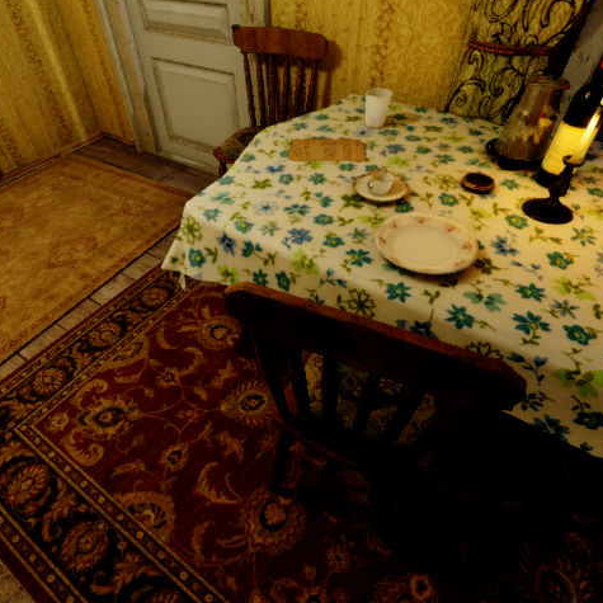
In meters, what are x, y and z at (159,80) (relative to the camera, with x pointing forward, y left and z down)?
(3.19, 1.13, -1.72)

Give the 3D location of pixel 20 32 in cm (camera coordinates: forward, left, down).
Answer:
(305, 215, -204)

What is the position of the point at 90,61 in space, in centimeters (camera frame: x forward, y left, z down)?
(338, 178, -200)

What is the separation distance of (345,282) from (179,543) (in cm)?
113

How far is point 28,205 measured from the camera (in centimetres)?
304

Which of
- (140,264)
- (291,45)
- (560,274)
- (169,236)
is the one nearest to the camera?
(560,274)

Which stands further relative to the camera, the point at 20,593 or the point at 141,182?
the point at 141,182

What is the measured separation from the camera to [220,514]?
1.51 metres

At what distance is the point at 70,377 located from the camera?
76.1 inches

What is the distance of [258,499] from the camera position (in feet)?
5.09

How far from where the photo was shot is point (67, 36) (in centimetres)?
334

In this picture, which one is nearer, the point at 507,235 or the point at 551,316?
the point at 551,316

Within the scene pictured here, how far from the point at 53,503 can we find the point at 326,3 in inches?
104

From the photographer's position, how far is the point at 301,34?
7.16 feet

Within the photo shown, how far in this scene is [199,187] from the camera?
3.25m

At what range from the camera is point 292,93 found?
256cm

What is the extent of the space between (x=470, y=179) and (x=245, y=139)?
1.41 meters

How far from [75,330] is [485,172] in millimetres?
2113

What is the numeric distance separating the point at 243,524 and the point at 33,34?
3.84 m

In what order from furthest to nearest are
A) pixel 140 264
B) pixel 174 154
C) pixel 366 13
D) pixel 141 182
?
pixel 174 154 → pixel 141 182 → pixel 140 264 → pixel 366 13

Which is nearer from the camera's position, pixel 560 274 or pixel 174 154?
pixel 560 274

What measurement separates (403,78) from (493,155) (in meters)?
0.83

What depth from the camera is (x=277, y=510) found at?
1.52 metres
